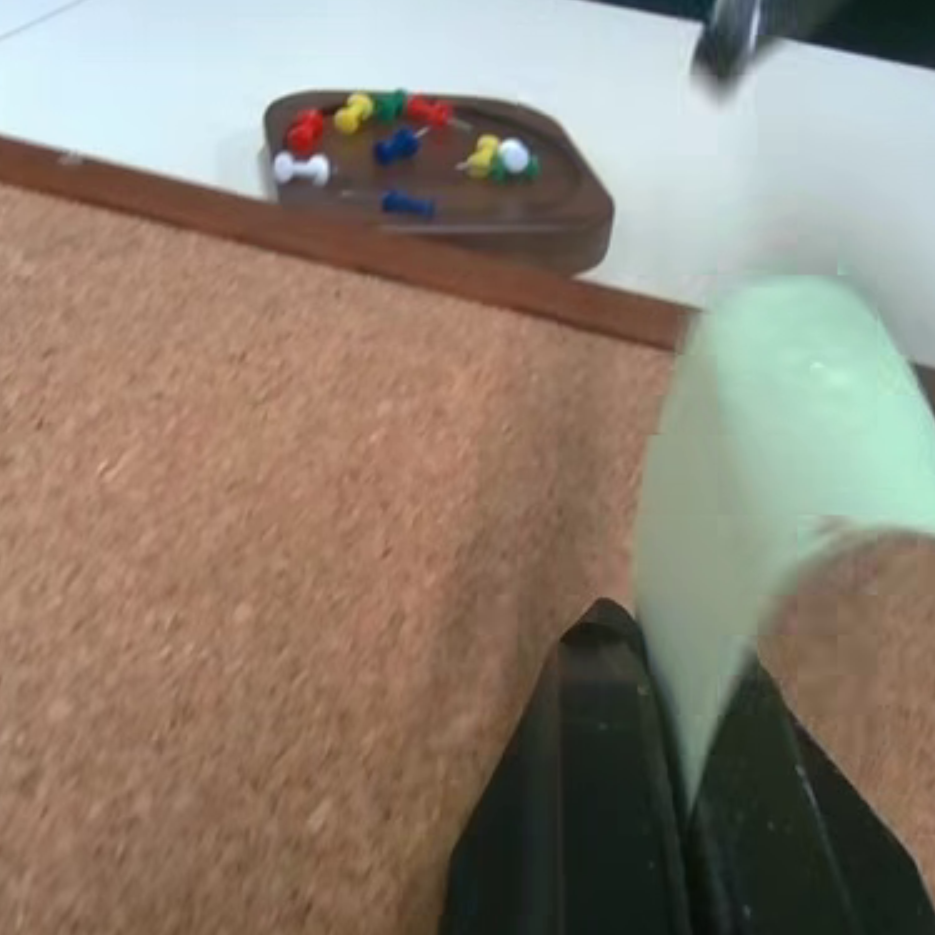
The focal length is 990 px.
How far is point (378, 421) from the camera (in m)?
0.18
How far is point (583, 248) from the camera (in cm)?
25.5
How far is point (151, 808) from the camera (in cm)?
11.8
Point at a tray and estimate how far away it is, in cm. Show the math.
Position in the image: (546, 218)
Edges: (262, 125), (613, 206)
Apparent size = sqrt((613 - 262)^2 + (206 - 125)^2) = 360 px
Real size ≈ 9.8 cm
Distance = focal length * real size / apparent size = 990 * 9.8 / 360 = 26.9 cm
